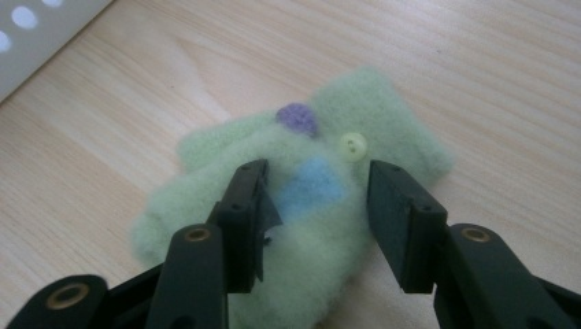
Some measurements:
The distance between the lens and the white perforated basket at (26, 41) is 5.2 inches.
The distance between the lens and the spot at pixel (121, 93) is 5.6 inches.
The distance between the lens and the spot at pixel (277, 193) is 3.7 inches.
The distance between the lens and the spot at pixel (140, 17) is 6.2 inches.
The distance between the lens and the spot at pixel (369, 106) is 4.1 inches.
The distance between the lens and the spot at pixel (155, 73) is 5.7 inches.
